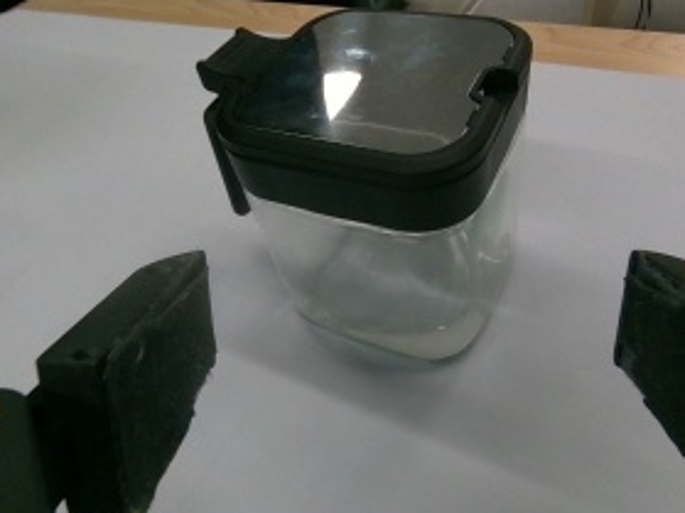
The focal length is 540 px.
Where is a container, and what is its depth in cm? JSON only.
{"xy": [364, 116], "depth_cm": 13.1}
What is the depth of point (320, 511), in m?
0.15
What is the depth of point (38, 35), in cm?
42.8
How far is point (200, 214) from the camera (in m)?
0.25
